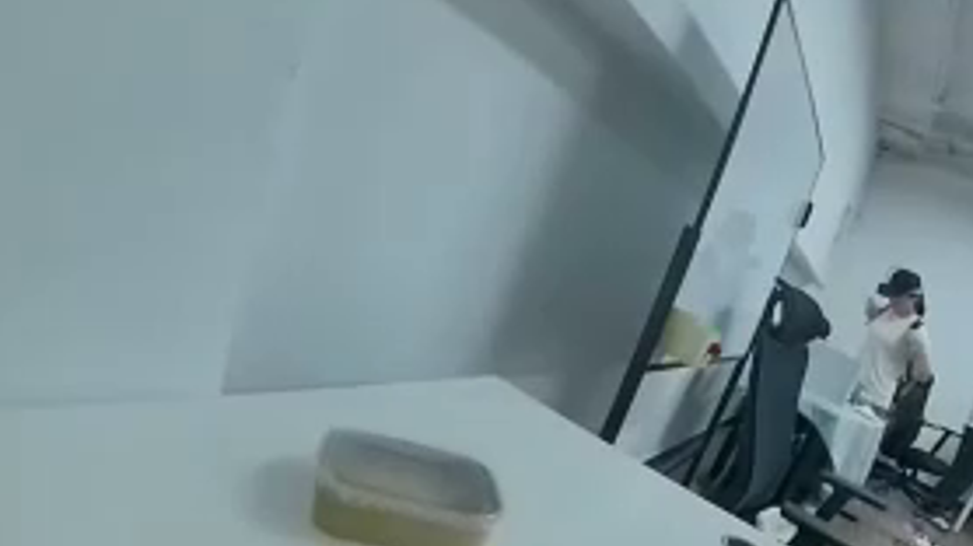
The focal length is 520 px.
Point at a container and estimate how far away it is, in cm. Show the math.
Pixel: (407, 491)
Edge pixels: (315, 479), (500, 516)
Size in the image = √((500 - 315)² + (516 - 479)²) = 189 px
Actual size ≈ 15.4 cm
Distance = focal length · actual size / size in the image = 520 · 15.4 / 189 = 42.4 cm
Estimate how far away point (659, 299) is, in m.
1.087
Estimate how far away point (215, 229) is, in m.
0.454
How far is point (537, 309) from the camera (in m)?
1.297
